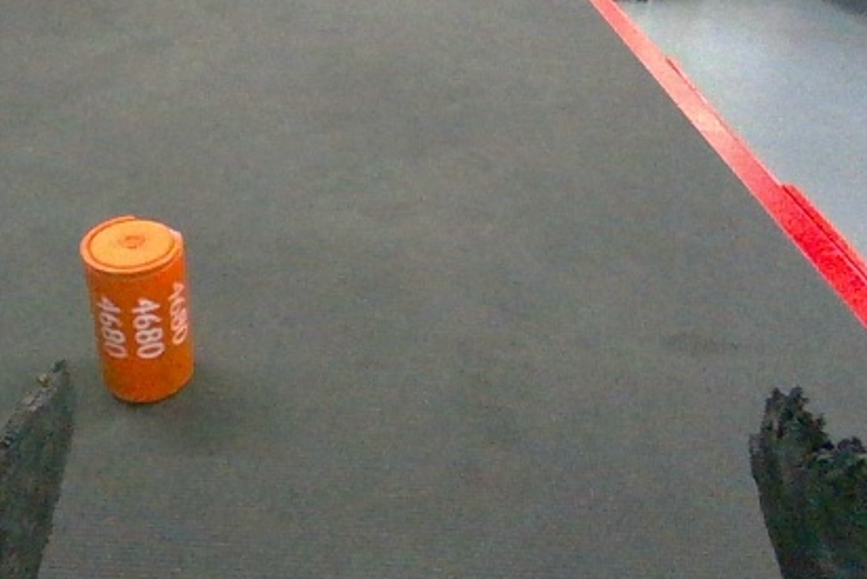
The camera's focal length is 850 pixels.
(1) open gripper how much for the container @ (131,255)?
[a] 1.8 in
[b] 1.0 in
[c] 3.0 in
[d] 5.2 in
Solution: a
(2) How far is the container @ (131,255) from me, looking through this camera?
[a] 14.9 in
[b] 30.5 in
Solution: a
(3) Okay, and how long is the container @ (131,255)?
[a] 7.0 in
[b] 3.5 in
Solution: b
